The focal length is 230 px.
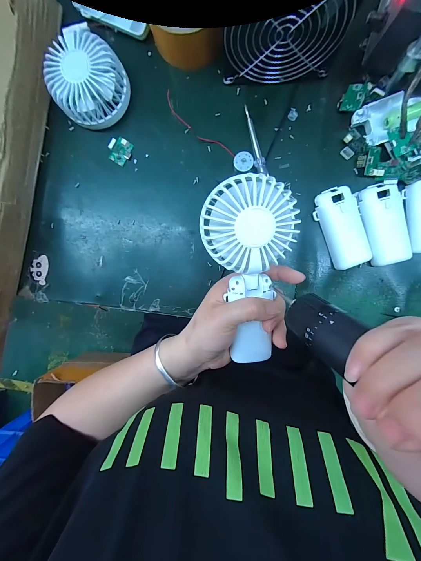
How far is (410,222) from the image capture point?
0.276 metres

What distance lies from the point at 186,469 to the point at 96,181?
0.329 m

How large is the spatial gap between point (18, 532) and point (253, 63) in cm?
44.8

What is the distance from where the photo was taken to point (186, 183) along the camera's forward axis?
0.991ft

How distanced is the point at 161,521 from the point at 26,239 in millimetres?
343

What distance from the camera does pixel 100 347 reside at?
3.575 feet

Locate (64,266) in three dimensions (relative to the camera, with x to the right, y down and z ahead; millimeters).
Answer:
(-201, -20, 323)

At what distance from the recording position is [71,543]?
0.455 ft

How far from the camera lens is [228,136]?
0.953 feet

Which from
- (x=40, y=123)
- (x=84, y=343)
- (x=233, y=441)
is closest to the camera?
(x=233, y=441)

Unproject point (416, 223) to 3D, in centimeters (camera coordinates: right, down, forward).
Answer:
(24.0, -6.6, 27.3)

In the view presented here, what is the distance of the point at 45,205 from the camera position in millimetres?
322

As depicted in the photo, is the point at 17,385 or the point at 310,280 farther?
the point at 17,385

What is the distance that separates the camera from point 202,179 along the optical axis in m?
0.298

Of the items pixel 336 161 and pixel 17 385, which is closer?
pixel 336 161

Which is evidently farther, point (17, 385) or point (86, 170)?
point (17, 385)

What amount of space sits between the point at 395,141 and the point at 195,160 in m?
0.228

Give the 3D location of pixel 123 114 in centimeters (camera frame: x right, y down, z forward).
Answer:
(-10.9, -20.7, 29.4)

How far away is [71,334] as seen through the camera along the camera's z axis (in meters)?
1.070

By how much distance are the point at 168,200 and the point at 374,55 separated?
26.9cm

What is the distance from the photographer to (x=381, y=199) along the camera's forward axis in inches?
10.54

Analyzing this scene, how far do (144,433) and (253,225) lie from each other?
19.5cm

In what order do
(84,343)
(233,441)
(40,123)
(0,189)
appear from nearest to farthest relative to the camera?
(233,441)
(0,189)
(40,123)
(84,343)
